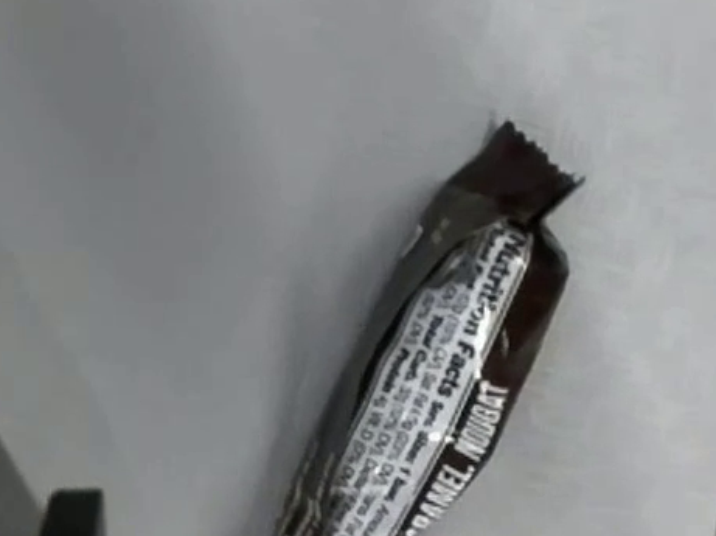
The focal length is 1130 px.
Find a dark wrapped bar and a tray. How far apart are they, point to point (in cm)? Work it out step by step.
Dark wrapped bar: pixel (390, 459), depth ~ 21.1 cm
Tray: pixel (156, 241), depth ~ 22.3 cm
Gap across the image ~ 6.1 cm
Depth gap = 22.3 - 21.1 = 1.2 cm
Total distance = sqrt(gap across the image**2 + depth gap**2) = sqrt(6.1**2 + 1.2**2) = 6.2 cm
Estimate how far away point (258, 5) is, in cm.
20.9
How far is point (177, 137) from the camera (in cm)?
21.7
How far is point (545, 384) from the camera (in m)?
0.231
